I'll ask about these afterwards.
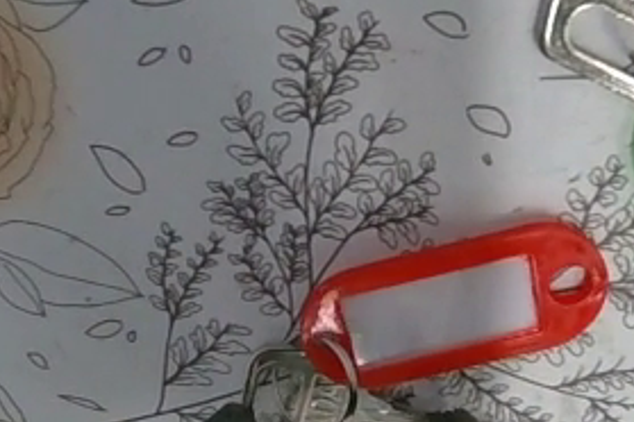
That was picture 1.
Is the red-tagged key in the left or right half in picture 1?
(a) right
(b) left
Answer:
a
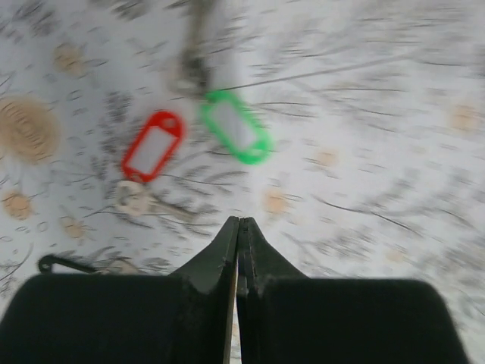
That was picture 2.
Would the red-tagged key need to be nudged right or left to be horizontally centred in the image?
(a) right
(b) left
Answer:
a
